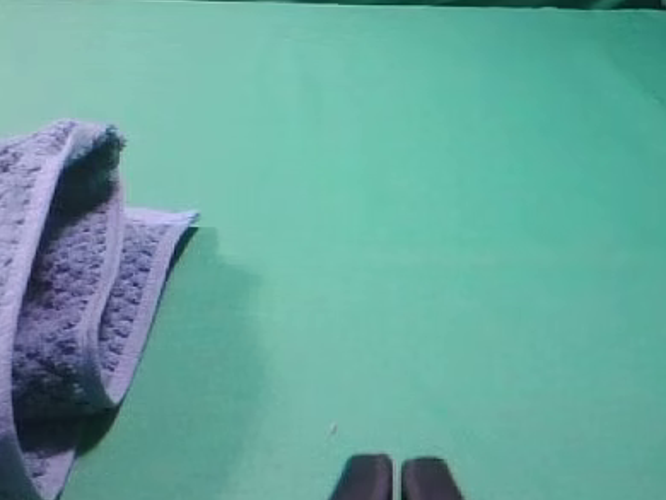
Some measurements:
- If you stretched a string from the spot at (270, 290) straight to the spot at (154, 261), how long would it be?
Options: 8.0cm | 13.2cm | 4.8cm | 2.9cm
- 4.8cm
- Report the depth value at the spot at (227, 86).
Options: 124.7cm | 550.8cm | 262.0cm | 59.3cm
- 59.3cm
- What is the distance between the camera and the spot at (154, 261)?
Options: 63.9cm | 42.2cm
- 42.2cm
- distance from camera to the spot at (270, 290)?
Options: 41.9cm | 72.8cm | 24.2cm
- 41.9cm
